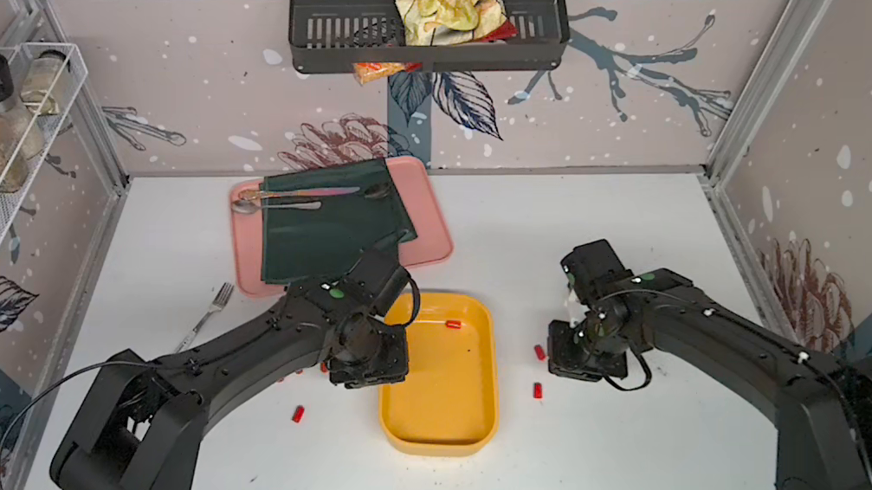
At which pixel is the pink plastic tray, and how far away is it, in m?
(431, 242), 1.111 m
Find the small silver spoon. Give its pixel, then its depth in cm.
(242, 205), 116.3 cm
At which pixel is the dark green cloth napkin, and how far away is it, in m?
(293, 241), 1.122 m
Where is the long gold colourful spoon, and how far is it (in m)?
(248, 191), 1.204 m
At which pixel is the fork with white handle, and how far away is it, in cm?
(221, 299), 105.2 cm
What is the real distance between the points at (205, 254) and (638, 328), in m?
0.743
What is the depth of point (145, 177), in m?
1.230
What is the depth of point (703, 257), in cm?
110.7
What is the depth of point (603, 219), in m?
1.159
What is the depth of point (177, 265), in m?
1.095
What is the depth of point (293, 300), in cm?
63.3
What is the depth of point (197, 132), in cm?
121.5
